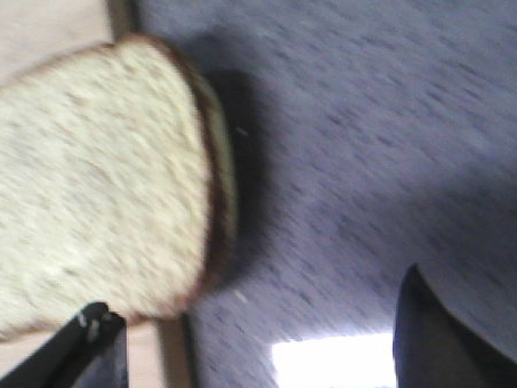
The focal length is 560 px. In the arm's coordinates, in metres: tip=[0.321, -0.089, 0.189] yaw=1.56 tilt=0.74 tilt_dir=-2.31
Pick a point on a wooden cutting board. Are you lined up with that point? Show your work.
Wooden cutting board: pixel (66, 5)
Spot straight below the gripper: (404, 301)
Offset right in the image ≈ -0.144 m
Offset up in the image ≈ 0.132 m
Image right, in the arm's axes = (cos(yaw), sin(yaw)) = (cos(1.56), sin(1.56)) = (0.011, 1.000)
Image up, in the arm's axes = (-sin(yaw), cos(yaw)) = (-1.000, 0.011)
Move = offset right × image right + offset up × image up = -0.144 × (0.011, 1.000) + 0.132 × (-1.000, 0.011) = (-0.134, -0.143) m
New position = tip + move = (0.321, -0.089) + (-0.134, -0.143) = (0.187, -0.232) m
Length of the move = √((-0.134)² + (-0.143)²) = 0.196 m
Lined up (within 0.02 m)? 0.196 ≥ 0.02, so no
